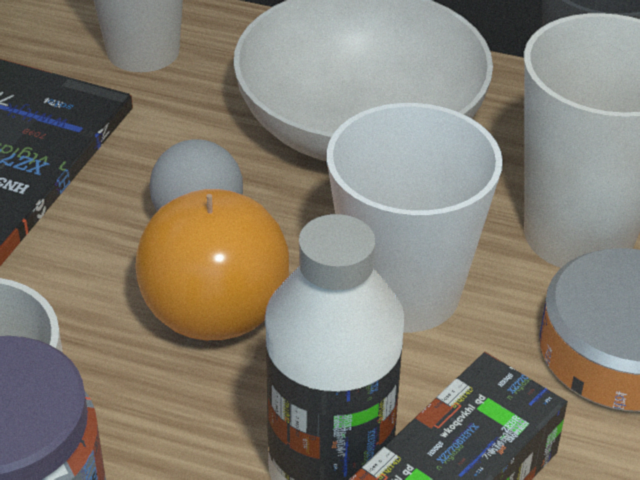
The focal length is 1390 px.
lens-to-cup at (579, 140) distance (cm) ... 67
measured depth of the surface at (407, 391) (cm) ... 68
the bowl at (356, 64) distance to camera (cm) ... 86
deeper of the surface at (337, 32) and the bottle at (332, 356) ... surface at (337, 32)
the surface at (251, 308) camera distance (cm) ... 67
the surface at (216, 478) or the surface at (285, 137) in front ... surface at (216, 478)
real distance the surface at (285, 137) to the bowl at (356, 64) (cm) ... 11
the surface at (57, 217) distance from viewpoint (cm) ... 77
